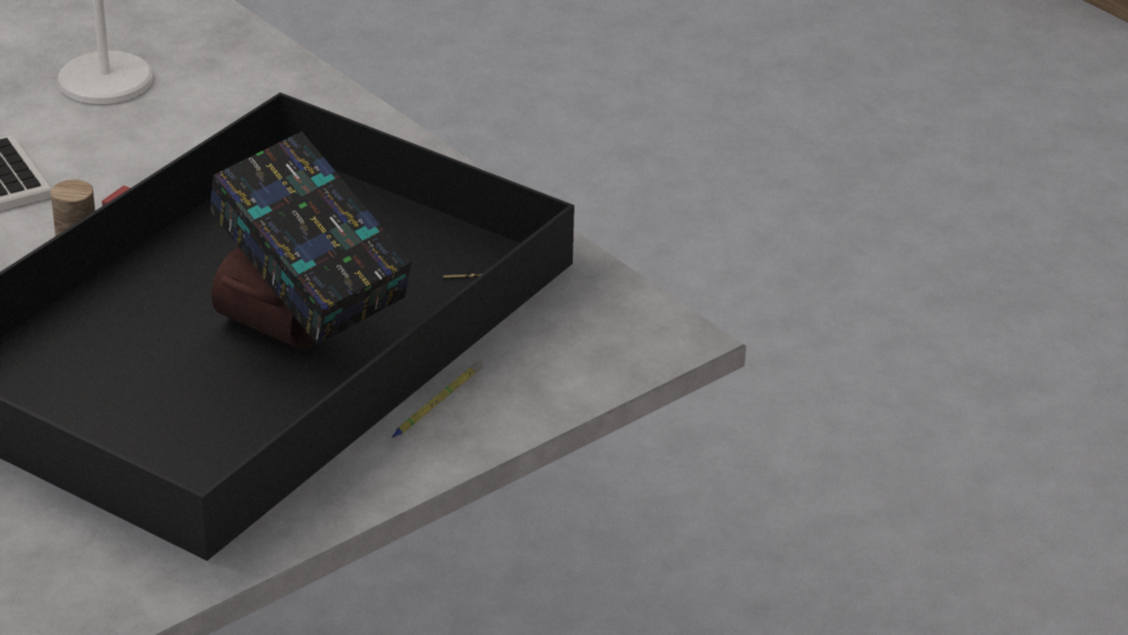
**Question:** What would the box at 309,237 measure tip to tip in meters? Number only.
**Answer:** 0.20

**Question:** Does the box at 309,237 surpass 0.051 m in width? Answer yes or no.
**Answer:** Yes

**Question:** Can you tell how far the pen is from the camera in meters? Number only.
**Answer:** 2.54

